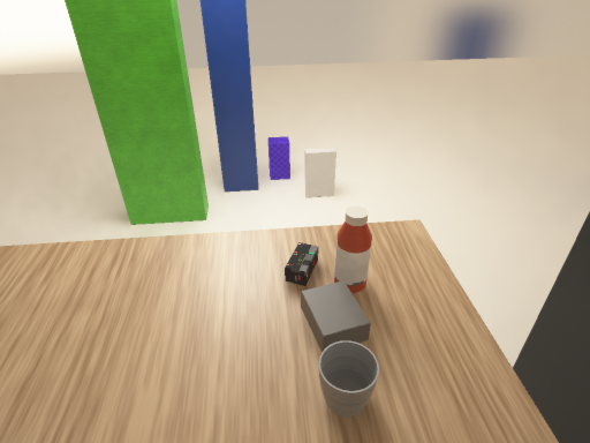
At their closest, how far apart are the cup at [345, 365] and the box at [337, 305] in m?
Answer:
0.032 metres.
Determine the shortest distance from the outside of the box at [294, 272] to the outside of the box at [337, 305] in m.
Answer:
0.038 metres.
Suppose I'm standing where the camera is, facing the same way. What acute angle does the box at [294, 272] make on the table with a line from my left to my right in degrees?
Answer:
71°.
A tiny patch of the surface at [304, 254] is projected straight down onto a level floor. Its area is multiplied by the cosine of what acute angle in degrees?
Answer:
0°.
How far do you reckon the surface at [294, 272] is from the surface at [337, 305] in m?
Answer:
0.094 metres.
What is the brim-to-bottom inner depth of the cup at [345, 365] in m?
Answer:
0.054 metres.
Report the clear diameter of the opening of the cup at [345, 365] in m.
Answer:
0.059 metres.
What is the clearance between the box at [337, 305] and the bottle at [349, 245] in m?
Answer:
0.012 metres.
